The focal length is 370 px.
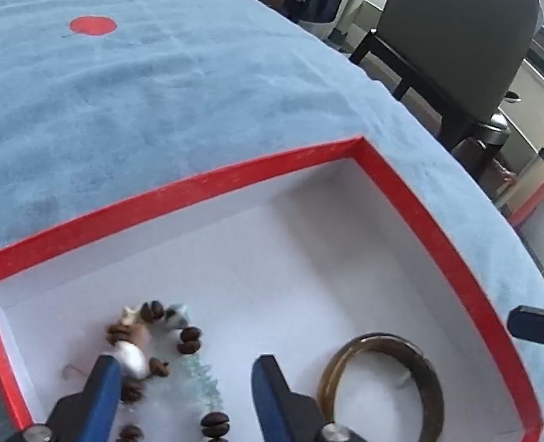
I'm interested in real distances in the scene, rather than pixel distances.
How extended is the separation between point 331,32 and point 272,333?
183.4 cm

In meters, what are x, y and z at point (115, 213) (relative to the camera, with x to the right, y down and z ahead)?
(-0.055, -0.003, 0.123)

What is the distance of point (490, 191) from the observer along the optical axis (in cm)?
124.0

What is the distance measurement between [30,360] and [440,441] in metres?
0.198

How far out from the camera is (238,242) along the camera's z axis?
176 millimetres

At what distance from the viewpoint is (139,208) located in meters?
0.130

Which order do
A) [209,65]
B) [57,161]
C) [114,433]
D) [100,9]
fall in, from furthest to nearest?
[100,9], [209,65], [57,161], [114,433]

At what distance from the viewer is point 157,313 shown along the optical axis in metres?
0.133

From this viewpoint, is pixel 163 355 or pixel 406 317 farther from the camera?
pixel 406 317

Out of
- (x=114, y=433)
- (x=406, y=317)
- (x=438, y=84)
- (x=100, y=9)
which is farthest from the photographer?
(x=438, y=84)

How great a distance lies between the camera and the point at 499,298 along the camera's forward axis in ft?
0.783

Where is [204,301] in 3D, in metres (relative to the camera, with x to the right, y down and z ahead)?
(-0.028, 0.034, 0.151)

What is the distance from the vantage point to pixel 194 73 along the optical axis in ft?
0.841

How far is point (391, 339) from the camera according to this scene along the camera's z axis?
169 mm

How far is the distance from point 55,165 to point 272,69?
20.6cm

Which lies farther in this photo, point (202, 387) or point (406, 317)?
point (406, 317)

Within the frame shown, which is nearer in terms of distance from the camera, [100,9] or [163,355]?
[163,355]

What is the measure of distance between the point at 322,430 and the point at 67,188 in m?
0.152

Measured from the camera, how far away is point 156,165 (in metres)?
0.188

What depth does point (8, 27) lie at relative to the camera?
0.785 feet

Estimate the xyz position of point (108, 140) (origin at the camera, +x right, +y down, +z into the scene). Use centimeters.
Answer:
(-8.8, -4.7, 18.7)

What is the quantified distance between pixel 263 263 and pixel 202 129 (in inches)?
3.78

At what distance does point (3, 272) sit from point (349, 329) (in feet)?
0.500
